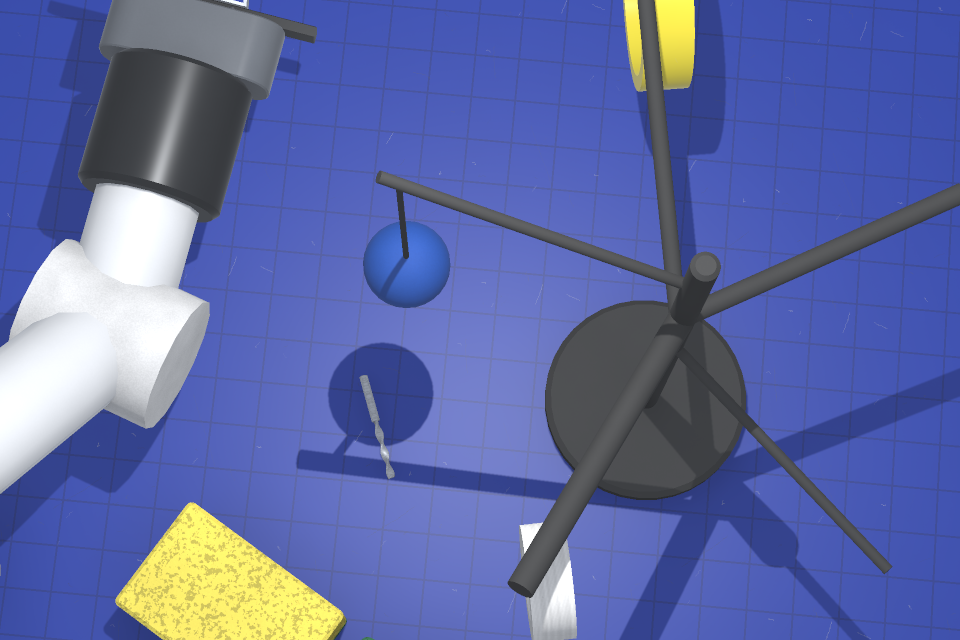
Which of the surface at x=10, y=199 and the ball at x=410, y=272 is at the greater distance from the camera?
[A] the ball at x=410, y=272 [B] the surface at x=10, y=199
B
Which of the surface at x=291, y=17 and the surface at x=132, y=353 is at the greater distance from the camera?
[A] the surface at x=132, y=353 [B] the surface at x=291, y=17
B
Which of the surface at x=670, y=169 and the surface at x=259, y=220 is at the greater distance from the camera?
[A] the surface at x=670, y=169 [B] the surface at x=259, y=220
B
At what distance from the camera does the sponge at x=222, y=589 appear?
[A] 113.0 cm [B] 79.5 cm [C] 160.6 cm
A
From the sponge at x=222, y=589, how far is the ball at x=410, y=272?
[A] 23.5 cm [B] 33.6 cm [C] 48.1 cm [D] 68.7 cm
A
Could you check if the surface at x=666, y=402 is closer to the camera than 70 cm?
[A] Yes [B] No
B
Distance of the surface at x=270, y=603 from the lens?
[A] 112.9 cm [B] 236.8 cm
A
Give me the direct distance from the surface at x=10, y=199 to the surface at x=670, y=169.
[A] 40.2 cm [B] 25.9 cm
A
